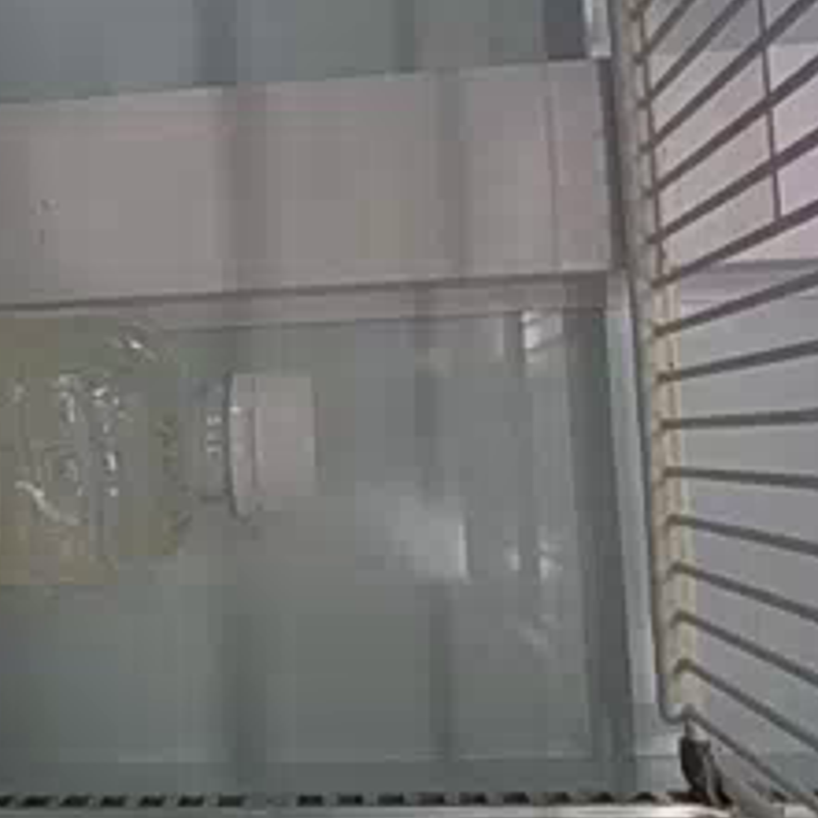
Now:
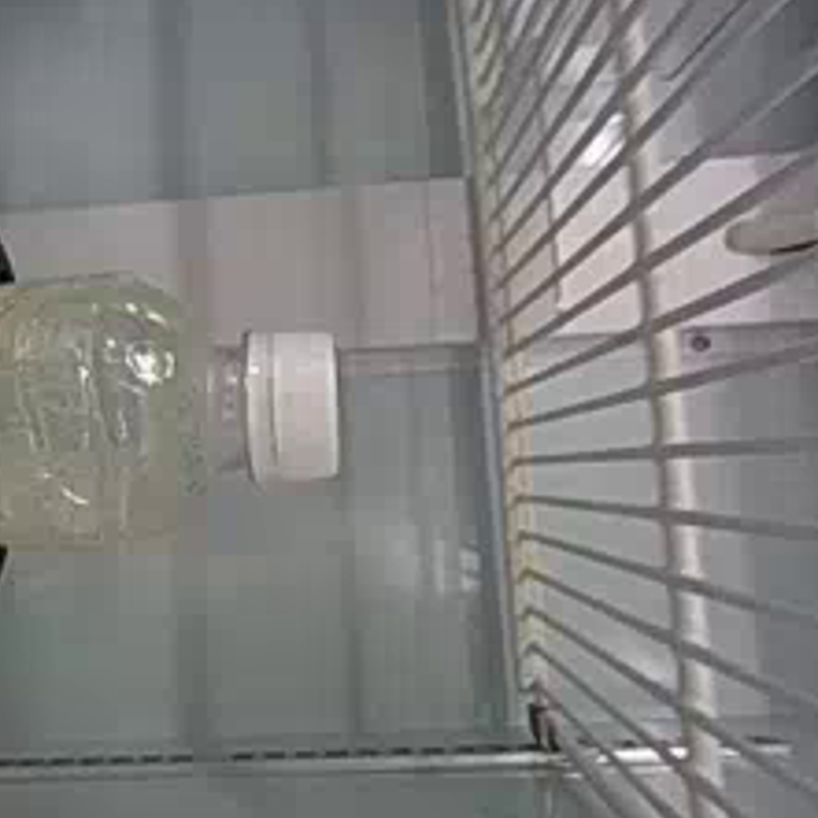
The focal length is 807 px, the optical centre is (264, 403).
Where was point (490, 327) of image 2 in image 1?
[632, 250]
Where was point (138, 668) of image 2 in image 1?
[171, 677]
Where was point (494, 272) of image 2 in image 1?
[639, 178]
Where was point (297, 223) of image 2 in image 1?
[380, 116]
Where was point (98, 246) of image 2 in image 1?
[121, 144]
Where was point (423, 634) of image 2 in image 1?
[529, 641]
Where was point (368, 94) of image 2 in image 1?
out of view
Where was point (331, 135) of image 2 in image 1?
[419, 6]
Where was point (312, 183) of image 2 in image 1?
[395, 68]
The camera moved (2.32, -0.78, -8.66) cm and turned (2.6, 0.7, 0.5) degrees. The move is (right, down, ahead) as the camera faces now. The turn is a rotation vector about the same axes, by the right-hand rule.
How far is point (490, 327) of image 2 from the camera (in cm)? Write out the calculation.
Match in image 1: (632, 250)
Lens distortion: small
Corrected for the turn = (632, 250) rotated by (-2.6, -0.7, -0.5) degrees = (616, 285)
Disparity in x = 616 - 490 = 126 px
Pixels from centre = 616 - 264 = 352 px
Depth = (focal length * move right - pixels from centre * move ahead) / disparity = (807 * 2.32 - 352 * (-8.66)) / 126 = (1872.24 - (-3048.32)) / 126 = 4920.56 / 126 = 39.1 cm
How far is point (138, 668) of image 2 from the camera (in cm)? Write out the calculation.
Match in image 1: (171, 677)
Lens distortion: small
Corrected for the turn = (171, 677) rotated by (-2.6, -0.7, -0.5) degrees = (162, 720)
Disparity in y = 720 - 668 = 52 px
Pixels from centre = 720 - 403 = 317 px
Depth = (focal length * move down - pixels from centre * move ahead) / disparity = (807 * (-0.78) - 317 * (-8.66)) / 52 = (-629.46 - (-2745.22)) / 52 = 2115.76 / 52 = 40.7 cm
